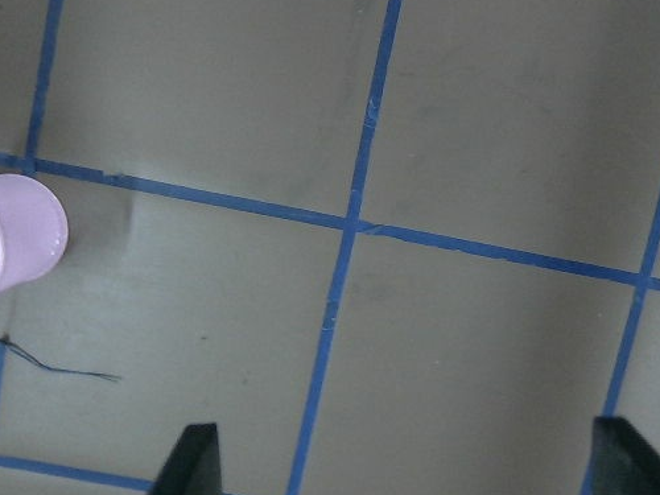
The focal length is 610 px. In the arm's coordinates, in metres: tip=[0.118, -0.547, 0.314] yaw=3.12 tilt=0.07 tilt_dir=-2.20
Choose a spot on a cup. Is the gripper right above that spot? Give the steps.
Cup: pixel (0, 231)
Where the gripper would land: (356, 266)
Offset right in the image ≈ -0.217 m
Offset up in the image ≈ 0.041 m
Image right, in the arm's axes = (cos(yaw), sin(yaw)) = (cos(3.12), sin(3.12)) = (-1.000, 0.022)
Image up, in the arm's axes = (-sin(yaw), cos(yaw)) = (-0.022, -1.000)
Move = offset right × image right + offset up × image up = -0.217 × (-1.000, 0.022) + 0.041 × (-0.022, -1.000) = (0.216, -0.046) m
New position = tip + move = (0.118, -0.547) + (0.216, -0.046) = (0.334, -0.593) m
Length of the move = √(0.216² + (-0.046)²) = 0.221 m
Lined up (within 0.02 m)? 0.221 ≥ 0.02, so no
